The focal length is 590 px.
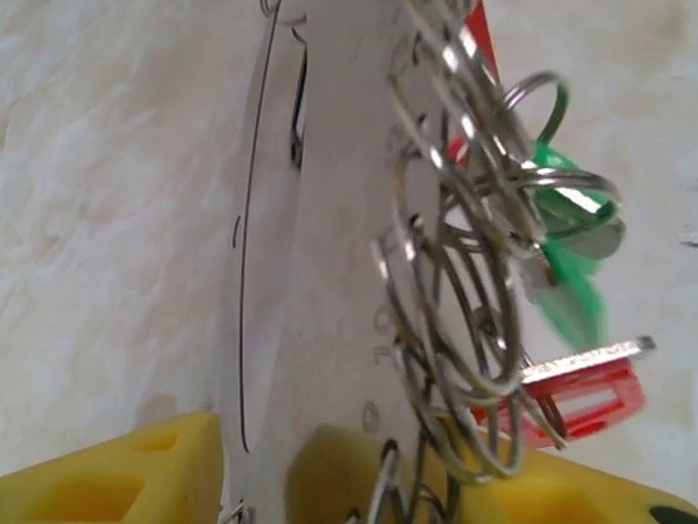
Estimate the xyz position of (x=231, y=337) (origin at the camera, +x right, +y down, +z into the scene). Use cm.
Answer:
(-4.1, 2.6, 20.2)

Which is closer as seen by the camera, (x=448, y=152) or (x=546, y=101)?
(x=448, y=152)

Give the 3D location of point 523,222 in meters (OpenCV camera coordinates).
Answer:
(0.021, -0.005, 0.072)

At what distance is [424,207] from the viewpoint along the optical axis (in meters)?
0.073

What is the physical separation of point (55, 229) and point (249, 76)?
0.354 ft

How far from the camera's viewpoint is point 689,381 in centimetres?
15.6

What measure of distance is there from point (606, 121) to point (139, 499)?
17.6 cm

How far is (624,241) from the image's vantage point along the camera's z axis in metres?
0.173

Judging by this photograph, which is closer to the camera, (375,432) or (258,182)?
(375,432)

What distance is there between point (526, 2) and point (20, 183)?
0.235m

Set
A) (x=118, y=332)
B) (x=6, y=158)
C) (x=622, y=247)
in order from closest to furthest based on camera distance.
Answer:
(x=622, y=247)
(x=118, y=332)
(x=6, y=158)

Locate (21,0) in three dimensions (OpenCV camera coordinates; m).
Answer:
(-0.194, -0.154, 0.325)

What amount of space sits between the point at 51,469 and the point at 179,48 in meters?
0.235

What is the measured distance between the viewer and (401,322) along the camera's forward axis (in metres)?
0.072

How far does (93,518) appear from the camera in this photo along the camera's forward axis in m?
0.074

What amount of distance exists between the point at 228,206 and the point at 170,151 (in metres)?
0.044

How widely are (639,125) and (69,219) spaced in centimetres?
22.2

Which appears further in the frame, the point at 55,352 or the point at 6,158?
the point at 6,158

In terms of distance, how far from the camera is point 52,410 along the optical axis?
214 mm

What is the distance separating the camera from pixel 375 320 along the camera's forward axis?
0.080 metres

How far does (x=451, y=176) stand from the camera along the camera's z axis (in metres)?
0.069

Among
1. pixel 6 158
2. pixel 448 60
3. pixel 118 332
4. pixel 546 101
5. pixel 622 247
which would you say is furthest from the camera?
pixel 6 158

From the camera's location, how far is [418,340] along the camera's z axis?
0.236ft
